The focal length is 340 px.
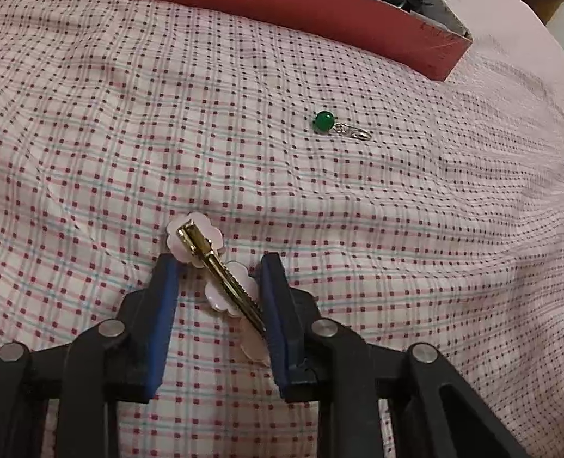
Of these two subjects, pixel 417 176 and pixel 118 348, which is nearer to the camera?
pixel 118 348

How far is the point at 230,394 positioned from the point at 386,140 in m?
0.142

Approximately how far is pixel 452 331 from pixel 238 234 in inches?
4.29

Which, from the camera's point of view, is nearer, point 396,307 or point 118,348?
point 118,348

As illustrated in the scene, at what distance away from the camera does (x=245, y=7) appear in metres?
0.176

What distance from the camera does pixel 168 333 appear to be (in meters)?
0.086

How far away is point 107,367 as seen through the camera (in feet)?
0.207

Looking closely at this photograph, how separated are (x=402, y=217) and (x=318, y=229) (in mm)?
44

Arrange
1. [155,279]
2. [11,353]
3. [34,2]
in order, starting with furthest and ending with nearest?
1. [34,2]
2. [155,279]
3. [11,353]

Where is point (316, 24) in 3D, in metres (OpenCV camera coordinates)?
(0.029, -0.133, 0.192)

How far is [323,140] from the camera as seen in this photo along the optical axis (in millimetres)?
158

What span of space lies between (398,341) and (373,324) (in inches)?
0.59

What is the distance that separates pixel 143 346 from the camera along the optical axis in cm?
7.2

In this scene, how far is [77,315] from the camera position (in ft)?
0.294

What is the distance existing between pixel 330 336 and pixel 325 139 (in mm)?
106

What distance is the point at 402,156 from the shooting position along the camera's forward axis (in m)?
0.168

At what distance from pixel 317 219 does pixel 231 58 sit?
0.099 meters

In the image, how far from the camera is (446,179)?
7.16 inches

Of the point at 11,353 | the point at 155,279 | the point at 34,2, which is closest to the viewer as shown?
the point at 11,353

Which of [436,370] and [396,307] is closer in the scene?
[436,370]

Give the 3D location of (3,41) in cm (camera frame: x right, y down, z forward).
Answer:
(-14.4, -9.7, 10.9)

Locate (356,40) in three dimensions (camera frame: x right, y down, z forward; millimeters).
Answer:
(58, -128, 205)

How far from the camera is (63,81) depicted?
4.57 inches
